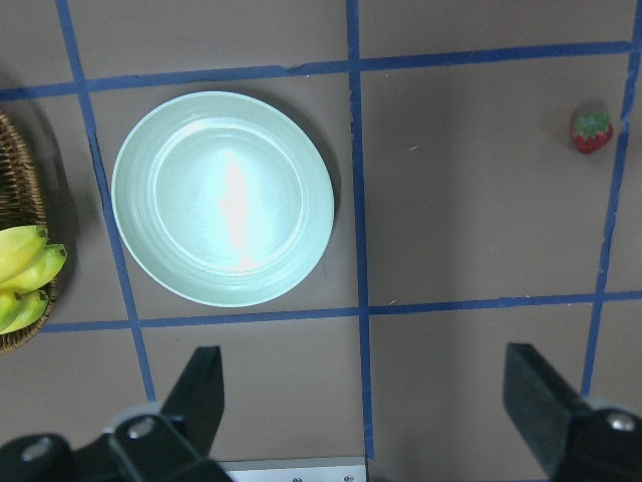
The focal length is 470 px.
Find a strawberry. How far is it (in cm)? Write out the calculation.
Position in the image: (592, 130)
Edge pixels: (585, 114), (598, 147)
Apparent span = sqrt((598 - 585)**2 + (147 - 114)**2) = 35 px
True span ~ 3.0 cm
Depth = focal length * true span / apparent span = 470 * 3.0 / 35 = 40.3 cm
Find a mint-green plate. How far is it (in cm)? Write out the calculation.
Position in the image: (222, 188)
Edge pixels: (142, 119), (302, 279)
Apparent span = sqrt((302 - 142)**2 + (279 - 119)**2) = 226 px
True span ~ 19.6 cm
Depth = focal length * true span / apparent span = 470 * 19.6 / 226 = 40.8 cm
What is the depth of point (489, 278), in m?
0.468
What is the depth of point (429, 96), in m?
0.408
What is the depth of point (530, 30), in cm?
39.0
